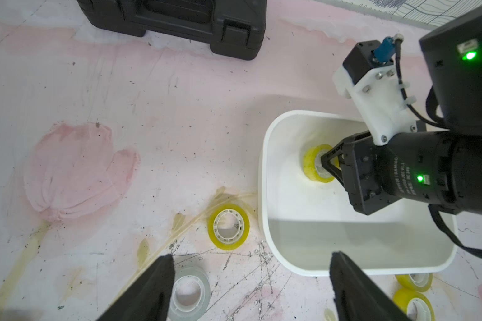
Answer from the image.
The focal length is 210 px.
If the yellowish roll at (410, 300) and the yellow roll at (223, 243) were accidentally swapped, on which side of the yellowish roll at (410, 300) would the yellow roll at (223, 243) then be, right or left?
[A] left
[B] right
[B] right
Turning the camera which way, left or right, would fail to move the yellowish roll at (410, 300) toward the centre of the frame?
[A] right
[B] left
[B] left
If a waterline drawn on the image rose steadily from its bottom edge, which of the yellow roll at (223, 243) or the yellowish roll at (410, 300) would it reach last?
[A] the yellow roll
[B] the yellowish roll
[A] the yellow roll
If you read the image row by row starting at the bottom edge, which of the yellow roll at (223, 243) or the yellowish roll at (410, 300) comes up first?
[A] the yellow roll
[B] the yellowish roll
[B] the yellowish roll
